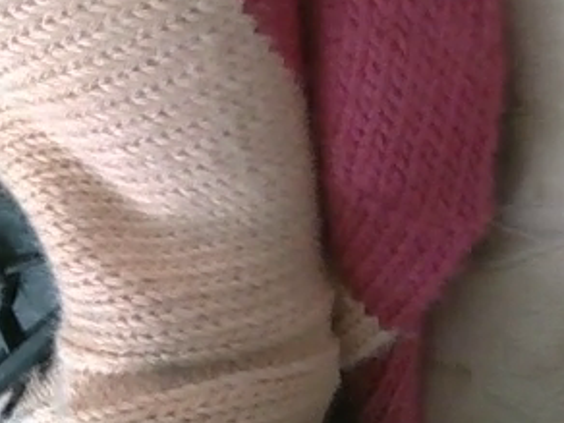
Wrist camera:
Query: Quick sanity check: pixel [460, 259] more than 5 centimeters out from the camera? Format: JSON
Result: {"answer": true}
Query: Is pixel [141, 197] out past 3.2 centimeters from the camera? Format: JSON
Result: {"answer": true}
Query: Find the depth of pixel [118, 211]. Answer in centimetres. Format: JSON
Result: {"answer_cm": 7}
